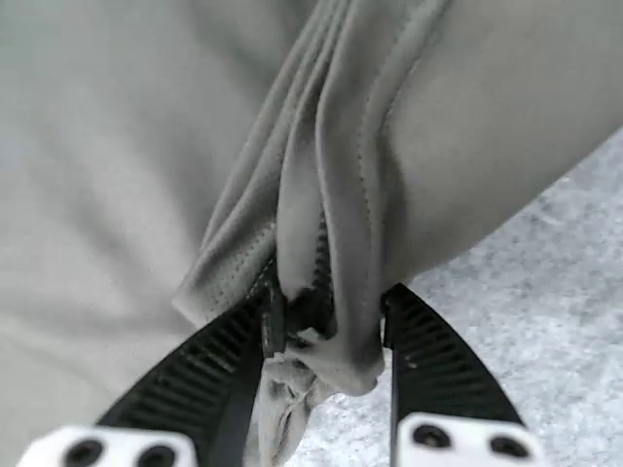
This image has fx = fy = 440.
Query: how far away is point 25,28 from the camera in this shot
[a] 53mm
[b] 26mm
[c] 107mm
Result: c
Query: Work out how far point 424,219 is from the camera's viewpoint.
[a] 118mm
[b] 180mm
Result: a
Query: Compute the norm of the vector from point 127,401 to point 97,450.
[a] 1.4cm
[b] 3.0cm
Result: a
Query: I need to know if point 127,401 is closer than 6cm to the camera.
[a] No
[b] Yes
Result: a
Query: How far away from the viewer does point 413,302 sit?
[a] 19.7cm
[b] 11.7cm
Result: b
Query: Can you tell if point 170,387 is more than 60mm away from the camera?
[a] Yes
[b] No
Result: a
